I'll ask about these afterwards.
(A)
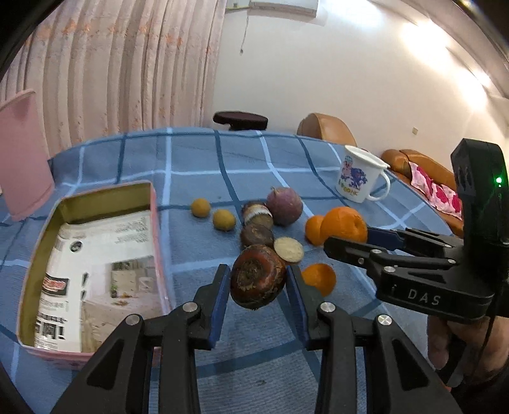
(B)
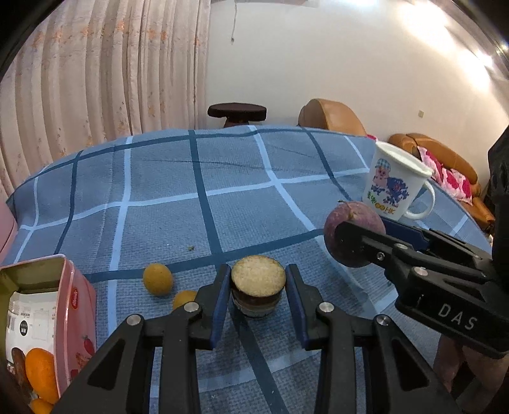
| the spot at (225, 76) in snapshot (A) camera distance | 78.5in |
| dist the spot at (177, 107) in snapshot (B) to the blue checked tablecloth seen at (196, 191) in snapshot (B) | 73.7in |
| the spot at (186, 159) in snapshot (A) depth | 13.9in |
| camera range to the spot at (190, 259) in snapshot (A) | 7.7in |
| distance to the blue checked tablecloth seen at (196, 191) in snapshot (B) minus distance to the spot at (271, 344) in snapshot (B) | 4.9in |
